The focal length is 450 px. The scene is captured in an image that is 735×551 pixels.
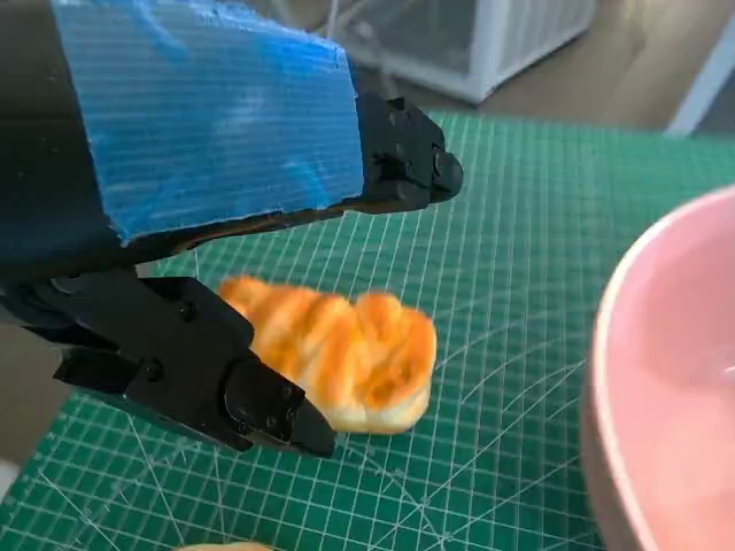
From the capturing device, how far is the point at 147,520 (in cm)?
19.4

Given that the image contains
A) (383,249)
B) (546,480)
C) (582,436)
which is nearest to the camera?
(582,436)

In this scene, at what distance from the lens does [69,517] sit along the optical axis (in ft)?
0.646

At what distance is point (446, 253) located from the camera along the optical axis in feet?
0.890

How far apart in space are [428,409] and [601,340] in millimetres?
108

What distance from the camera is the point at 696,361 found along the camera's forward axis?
7.66 inches

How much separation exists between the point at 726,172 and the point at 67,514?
421 millimetres

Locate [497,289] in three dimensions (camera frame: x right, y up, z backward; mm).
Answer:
(74, -6, -253)

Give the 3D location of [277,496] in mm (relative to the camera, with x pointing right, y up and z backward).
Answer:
(-39, -96, -197)

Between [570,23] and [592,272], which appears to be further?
[570,23]

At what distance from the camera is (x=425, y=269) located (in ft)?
0.868

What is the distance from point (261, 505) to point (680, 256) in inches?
7.77

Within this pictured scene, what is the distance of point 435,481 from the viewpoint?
7.73 inches

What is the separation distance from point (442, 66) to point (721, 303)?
1.323 meters

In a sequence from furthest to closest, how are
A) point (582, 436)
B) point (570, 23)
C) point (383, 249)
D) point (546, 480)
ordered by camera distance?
point (570, 23)
point (383, 249)
point (546, 480)
point (582, 436)

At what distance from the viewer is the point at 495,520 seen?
18.6cm

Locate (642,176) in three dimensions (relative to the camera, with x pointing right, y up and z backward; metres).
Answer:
(0.185, 0.068, -0.298)

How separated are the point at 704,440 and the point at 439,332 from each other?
0.403ft

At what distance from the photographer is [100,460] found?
21.0 centimetres

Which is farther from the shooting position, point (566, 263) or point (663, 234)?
point (566, 263)

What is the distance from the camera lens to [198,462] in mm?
207

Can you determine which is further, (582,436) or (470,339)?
(470,339)

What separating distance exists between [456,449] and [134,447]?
5.97 inches
